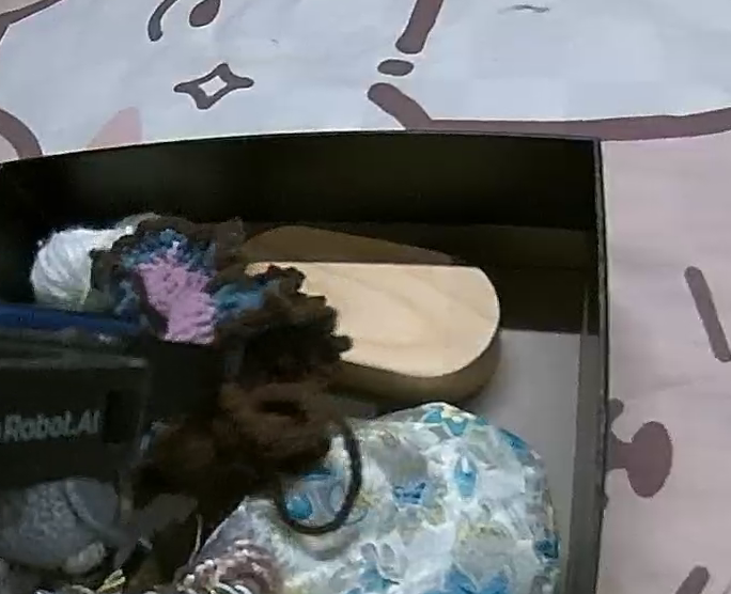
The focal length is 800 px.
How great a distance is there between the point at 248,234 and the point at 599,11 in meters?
0.181

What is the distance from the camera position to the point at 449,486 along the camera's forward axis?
207mm

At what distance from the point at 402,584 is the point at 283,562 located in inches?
1.23

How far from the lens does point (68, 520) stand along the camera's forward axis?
0.661ft

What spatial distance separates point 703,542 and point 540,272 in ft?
0.335

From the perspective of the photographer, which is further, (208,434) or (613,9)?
(613,9)

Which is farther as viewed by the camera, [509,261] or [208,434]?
[509,261]

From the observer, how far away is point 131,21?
1.240 feet

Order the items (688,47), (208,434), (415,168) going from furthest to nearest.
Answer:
1. (688,47)
2. (415,168)
3. (208,434)

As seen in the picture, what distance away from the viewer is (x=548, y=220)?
25.5cm

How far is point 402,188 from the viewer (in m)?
0.252

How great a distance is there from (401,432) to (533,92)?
6.22 inches

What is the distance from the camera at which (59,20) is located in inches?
15.64

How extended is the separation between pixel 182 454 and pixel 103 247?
2.82 inches

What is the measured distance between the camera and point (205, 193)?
0.261 metres

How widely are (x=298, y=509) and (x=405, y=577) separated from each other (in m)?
0.033

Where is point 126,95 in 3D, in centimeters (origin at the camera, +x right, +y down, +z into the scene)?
(-10.8, -9.7, 35.2)

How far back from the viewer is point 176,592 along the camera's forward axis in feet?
0.576

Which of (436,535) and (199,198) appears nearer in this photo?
(436,535)

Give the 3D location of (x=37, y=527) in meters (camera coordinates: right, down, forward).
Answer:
(-0.090, 0.061, 0.199)

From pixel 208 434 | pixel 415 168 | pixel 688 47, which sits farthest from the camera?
pixel 688 47

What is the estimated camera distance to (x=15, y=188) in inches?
10.06

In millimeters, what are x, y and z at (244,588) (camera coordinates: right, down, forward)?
(-29, 69, 180)
